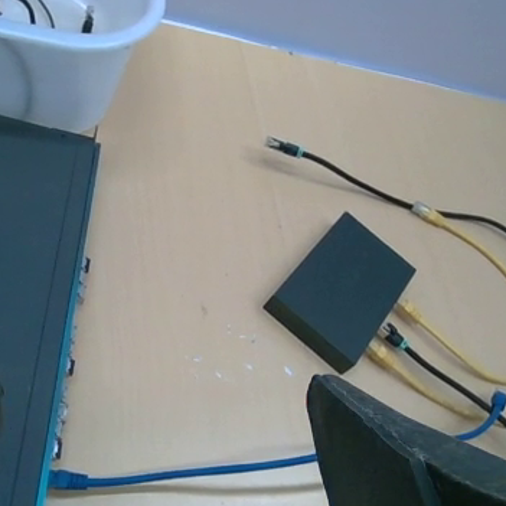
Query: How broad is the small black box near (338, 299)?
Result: Roughly 9.6 cm.
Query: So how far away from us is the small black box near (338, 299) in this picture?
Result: Roughly 54.0 cm.
